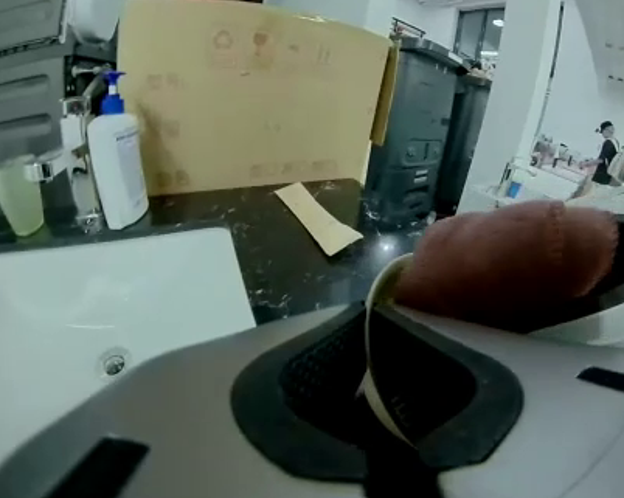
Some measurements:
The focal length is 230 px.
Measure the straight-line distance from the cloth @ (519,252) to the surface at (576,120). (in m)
Approximately 6.144 meters.

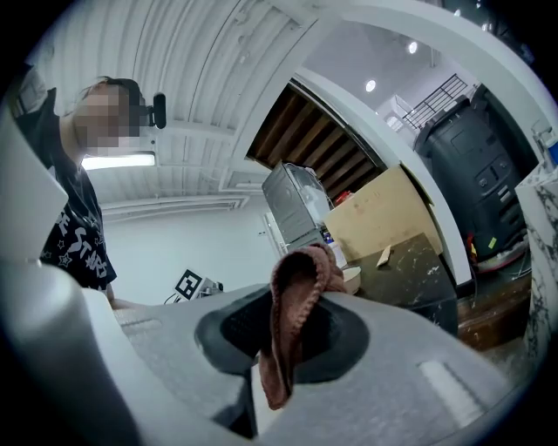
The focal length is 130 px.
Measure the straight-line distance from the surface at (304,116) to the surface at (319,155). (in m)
Approximately 0.656 meters.

